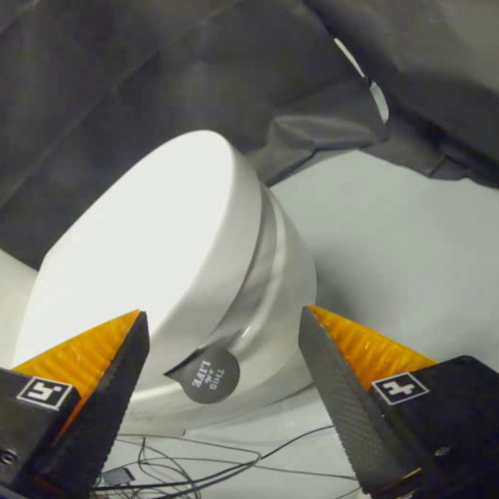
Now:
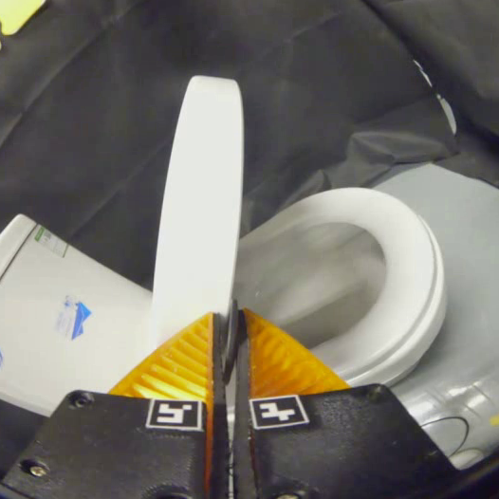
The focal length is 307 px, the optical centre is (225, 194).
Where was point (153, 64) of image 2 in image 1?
[65, 48]
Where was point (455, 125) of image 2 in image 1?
[387, 111]
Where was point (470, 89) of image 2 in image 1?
[389, 65]
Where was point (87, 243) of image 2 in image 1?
[5, 228]
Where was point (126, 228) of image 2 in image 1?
[37, 211]
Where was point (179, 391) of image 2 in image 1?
on the gripper
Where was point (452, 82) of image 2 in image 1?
[375, 58]
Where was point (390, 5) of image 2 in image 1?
out of view
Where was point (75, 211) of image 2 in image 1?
out of view
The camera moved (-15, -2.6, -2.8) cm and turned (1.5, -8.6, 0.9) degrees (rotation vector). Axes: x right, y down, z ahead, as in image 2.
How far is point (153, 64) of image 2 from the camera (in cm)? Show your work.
Match in image 1: (65, 48)
Lens distortion: too large to triangulate
Estimated depth ≈ 76.9 cm
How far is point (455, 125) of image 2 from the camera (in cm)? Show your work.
Match in image 1: (387, 111)
Lens distortion: too large to triangulate
Estimated depth ≈ 83.6 cm
